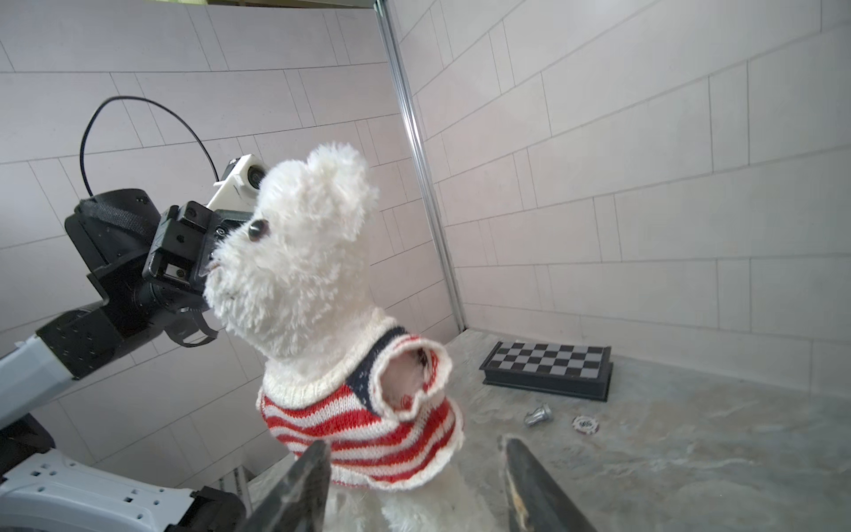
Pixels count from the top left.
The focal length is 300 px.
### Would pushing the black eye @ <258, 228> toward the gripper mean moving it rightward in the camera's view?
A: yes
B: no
A: yes

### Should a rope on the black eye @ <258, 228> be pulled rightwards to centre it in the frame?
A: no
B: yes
B: yes

